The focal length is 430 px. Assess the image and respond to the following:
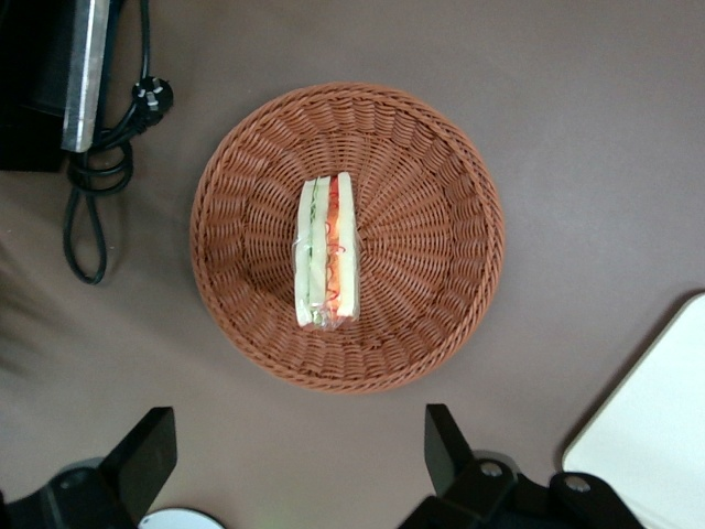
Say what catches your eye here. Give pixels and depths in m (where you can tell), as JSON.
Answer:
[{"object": "round reddish-brown basket", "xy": [430, 231], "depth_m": 0.426}, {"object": "sandwich", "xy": [327, 254], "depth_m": 0.359}, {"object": "cream tray", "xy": [661, 431], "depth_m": 0.474}, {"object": "coiled cable", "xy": [96, 216]}]

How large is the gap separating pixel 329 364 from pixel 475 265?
0.176 m

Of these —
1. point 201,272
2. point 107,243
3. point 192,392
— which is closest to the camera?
point 201,272

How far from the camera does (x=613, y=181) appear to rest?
42.5 centimetres

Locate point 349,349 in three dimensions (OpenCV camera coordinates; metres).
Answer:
(-0.006, 0.084, 0.452)

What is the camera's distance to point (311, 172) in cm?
42.3

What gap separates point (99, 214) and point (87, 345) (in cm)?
15.5

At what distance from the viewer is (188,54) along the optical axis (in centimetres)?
42.2

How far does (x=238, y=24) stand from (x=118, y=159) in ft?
0.605

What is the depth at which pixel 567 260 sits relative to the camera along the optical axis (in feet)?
1.455

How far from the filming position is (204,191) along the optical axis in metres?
0.392

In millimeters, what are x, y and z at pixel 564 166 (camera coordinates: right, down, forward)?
(209, -103, 425)

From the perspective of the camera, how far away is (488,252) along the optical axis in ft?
1.266

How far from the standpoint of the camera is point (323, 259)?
35.8 centimetres

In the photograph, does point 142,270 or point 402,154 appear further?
point 142,270

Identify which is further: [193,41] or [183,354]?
[183,354]

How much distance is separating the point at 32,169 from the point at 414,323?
40.3 cm

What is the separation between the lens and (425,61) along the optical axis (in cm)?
41.2
